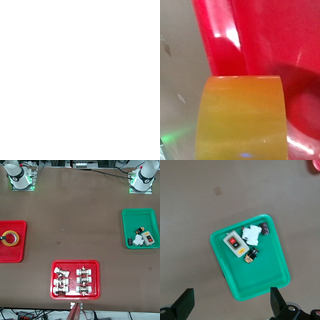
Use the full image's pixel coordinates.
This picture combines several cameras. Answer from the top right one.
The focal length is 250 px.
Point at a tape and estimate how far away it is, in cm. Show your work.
Position in the image: (241, 128)
Edges: (195, 157), (287, 157)
Apparent span = 287 − 195 = 92 px
Physical span ≈ 4.8 cm
Distance from the camera = focal length × physical span / apparent span = 250 × 4.8 / 92 = 13.0 cm
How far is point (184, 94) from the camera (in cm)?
48.8
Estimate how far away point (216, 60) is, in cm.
23.8
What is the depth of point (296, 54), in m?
0.19
